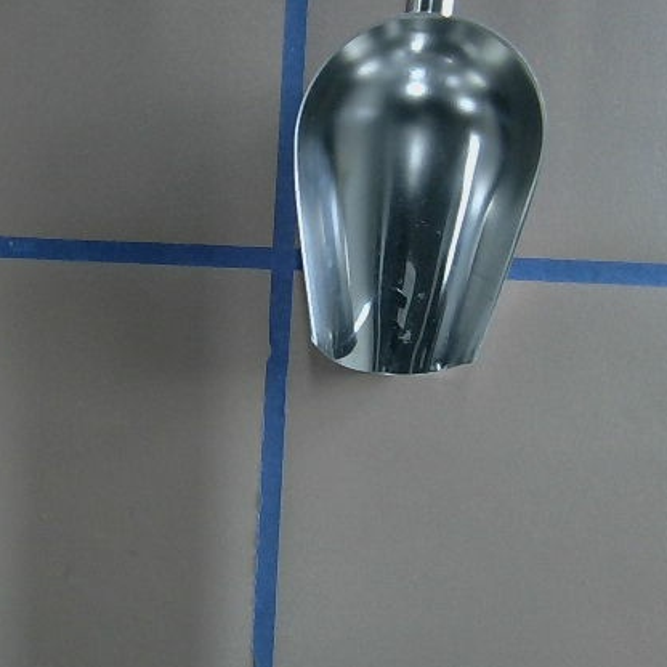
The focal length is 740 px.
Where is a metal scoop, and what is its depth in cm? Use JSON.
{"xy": [417, 210], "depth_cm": 29.9}
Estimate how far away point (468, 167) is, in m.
0.29
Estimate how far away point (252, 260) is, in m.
0.34
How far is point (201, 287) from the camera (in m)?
0.34
